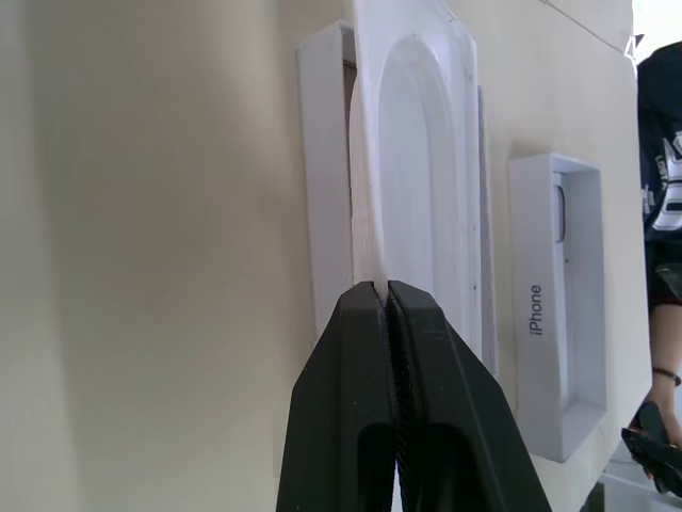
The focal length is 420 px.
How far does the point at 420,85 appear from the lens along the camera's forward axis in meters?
0.147

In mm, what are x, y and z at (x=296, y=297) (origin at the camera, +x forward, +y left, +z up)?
(148, 15, -14)

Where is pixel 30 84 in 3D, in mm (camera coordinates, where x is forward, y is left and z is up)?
(94, 70, 39)

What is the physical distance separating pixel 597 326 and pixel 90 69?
1.249 ft

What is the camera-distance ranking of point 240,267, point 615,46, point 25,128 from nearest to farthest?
point 25,128 < point 240,267 < point 615,46

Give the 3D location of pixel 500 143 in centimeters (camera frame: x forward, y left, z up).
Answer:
(26.7, -10.2, 7.3)

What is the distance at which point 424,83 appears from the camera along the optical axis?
14.8 cm

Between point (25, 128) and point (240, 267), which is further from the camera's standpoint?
point (240, 267)

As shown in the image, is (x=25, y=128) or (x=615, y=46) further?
(x=615, y=46)

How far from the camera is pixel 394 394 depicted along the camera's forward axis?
6.1 centimetres

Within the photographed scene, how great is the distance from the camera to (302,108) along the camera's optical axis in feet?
0.482

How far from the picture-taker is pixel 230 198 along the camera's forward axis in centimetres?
13.0

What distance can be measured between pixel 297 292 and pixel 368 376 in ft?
0.286

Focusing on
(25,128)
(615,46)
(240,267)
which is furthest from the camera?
(615,46)

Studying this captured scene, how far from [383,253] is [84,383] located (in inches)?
3.14

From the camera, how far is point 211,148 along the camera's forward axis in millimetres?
125

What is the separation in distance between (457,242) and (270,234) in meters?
0.073

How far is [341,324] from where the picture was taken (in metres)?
0.074

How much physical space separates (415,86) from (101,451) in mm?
145

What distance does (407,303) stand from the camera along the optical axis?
78mm

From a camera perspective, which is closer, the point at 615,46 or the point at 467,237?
the point at 467,237

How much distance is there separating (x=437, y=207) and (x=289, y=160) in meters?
0.059

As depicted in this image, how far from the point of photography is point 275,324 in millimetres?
141
